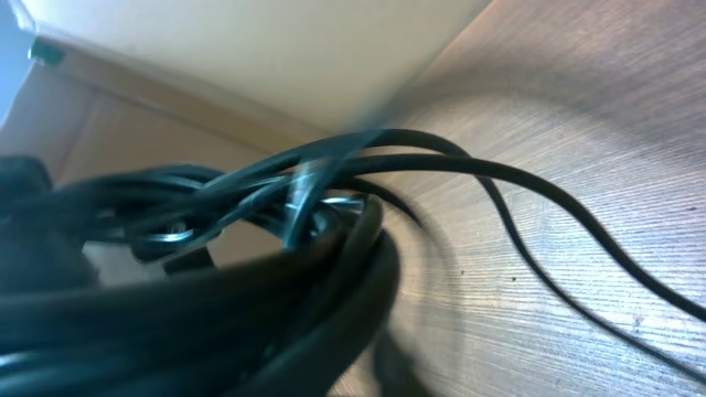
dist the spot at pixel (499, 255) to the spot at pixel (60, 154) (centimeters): 90.9
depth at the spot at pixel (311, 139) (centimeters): 88.8
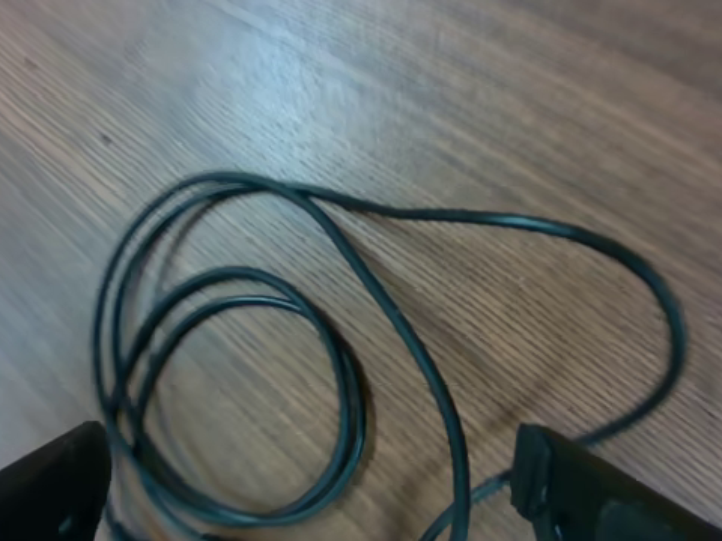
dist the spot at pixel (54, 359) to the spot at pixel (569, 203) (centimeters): 21.2
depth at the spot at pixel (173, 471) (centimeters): 18.4
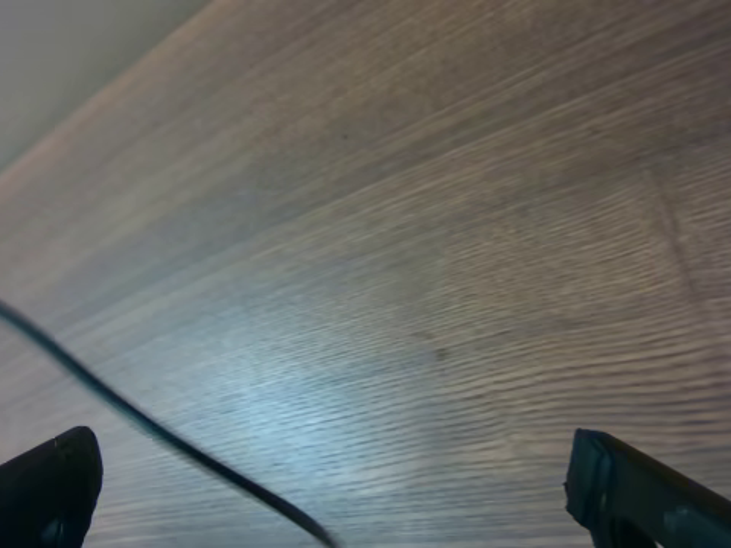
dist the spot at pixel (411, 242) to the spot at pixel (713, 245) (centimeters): 12.0
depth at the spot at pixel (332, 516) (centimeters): 22.6
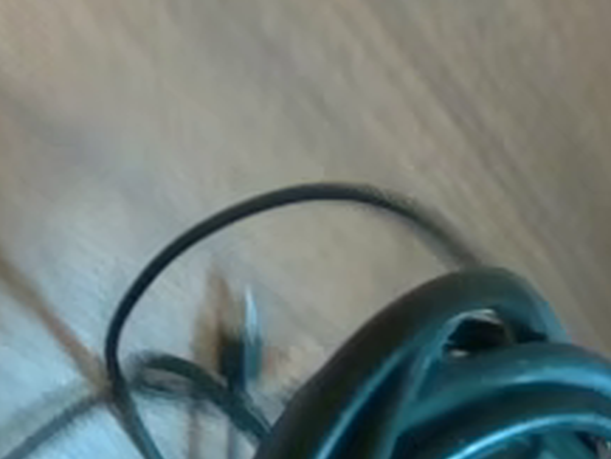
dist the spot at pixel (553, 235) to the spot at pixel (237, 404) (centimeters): 19.7
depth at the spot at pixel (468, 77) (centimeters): 35.4
